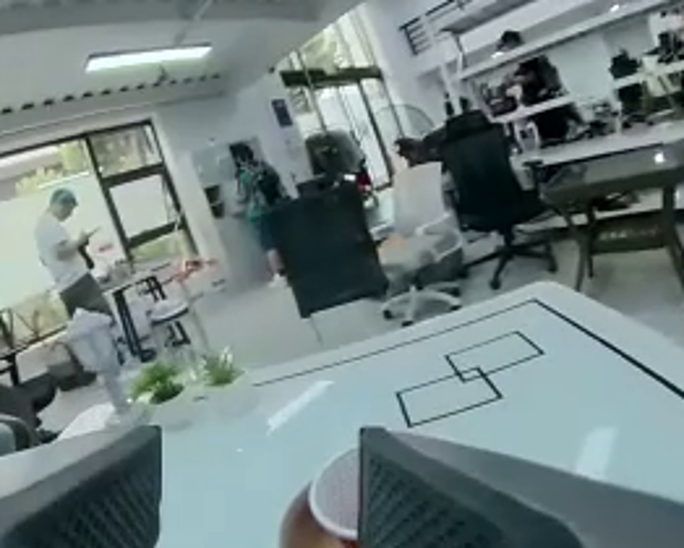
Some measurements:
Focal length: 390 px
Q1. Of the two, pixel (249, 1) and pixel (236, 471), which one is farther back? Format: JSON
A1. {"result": "pixel (249, 1)"}

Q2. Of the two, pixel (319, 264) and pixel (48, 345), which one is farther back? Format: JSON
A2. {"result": "pixel (48, 345)"}

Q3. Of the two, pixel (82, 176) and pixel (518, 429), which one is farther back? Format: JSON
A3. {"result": "pixel (82, 176)"}

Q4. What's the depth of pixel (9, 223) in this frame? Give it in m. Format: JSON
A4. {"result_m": 3.21}

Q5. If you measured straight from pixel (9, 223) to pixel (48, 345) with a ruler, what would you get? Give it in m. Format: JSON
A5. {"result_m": 1.51}

